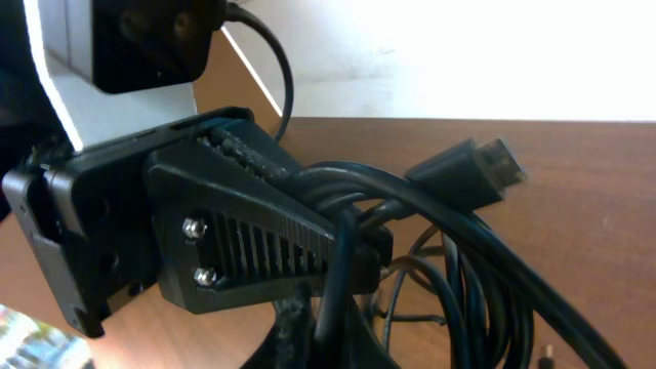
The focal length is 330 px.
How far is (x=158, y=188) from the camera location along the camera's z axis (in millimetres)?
105

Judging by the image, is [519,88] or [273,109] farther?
[273,109]

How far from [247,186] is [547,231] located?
0.472 m

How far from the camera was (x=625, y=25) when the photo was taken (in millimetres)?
421

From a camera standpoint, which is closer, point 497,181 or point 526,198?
point 497,181

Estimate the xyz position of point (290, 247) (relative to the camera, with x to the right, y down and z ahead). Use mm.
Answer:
(-11, 21, 109)

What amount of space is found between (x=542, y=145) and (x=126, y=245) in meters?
0.614

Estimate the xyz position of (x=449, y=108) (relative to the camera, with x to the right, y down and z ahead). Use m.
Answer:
(0.257, -0.155, 0.689)

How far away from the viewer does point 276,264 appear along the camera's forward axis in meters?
0.116

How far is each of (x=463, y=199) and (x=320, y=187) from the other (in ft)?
0.145

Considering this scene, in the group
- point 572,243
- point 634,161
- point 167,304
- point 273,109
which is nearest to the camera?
point 572,243

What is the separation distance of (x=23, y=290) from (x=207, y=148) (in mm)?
913

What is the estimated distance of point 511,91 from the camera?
580 millimetres

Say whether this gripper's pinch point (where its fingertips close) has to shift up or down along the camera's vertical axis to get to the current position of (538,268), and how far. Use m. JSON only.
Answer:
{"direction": "down", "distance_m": 0.072}

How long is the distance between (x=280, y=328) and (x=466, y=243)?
1.88 inches

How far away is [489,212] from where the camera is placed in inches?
19.89

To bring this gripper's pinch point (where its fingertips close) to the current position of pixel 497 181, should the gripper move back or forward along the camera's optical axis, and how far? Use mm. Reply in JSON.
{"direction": "back", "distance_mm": 21}

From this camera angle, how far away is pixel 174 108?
0.131m

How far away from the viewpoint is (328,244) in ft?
0.330

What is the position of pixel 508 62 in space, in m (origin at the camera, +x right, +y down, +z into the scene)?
(0.301, -0.198, 0.542)

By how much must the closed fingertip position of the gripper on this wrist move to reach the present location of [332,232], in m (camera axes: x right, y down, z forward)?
(0.002, -0.020, 0.006)

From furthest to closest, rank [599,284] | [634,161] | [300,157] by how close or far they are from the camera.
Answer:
[300,157]
[634,161]
[599,284]

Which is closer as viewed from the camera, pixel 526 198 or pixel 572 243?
pixel 572 243

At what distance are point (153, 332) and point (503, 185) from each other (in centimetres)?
77.9

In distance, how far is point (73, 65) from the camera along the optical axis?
0.299 feet

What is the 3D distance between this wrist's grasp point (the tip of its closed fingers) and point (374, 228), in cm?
2.6

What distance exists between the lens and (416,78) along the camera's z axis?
683mm
